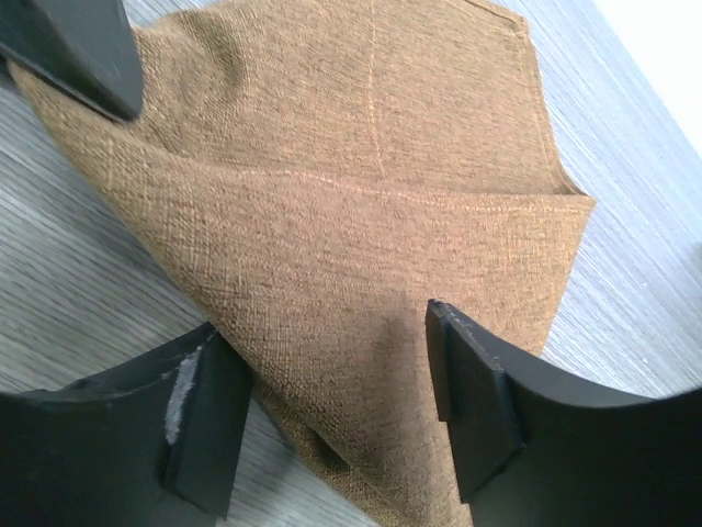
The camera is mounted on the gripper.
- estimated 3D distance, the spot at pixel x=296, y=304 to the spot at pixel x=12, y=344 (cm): 7.7
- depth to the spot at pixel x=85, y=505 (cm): 5.9
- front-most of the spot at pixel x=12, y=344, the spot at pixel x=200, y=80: spot at pixel x=12, y=344
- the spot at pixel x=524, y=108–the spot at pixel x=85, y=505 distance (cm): 31.1
